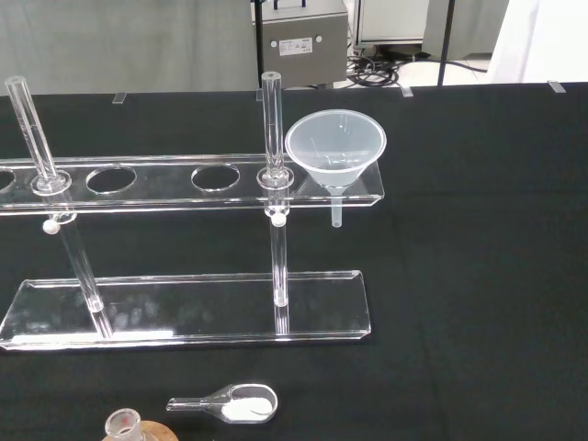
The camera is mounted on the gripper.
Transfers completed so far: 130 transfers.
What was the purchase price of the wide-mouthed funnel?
The purchase price of the funnel cannot be determined from the photo.

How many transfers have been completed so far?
A total of 130 transfers have been completed so far.

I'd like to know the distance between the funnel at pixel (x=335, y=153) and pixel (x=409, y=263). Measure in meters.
0.233

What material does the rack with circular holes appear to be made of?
Clear acrylic or similar plastic

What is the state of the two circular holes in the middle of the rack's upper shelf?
Empty

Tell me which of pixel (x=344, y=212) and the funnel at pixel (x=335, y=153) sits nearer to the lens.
funnel at pixel (x=335, y=153)

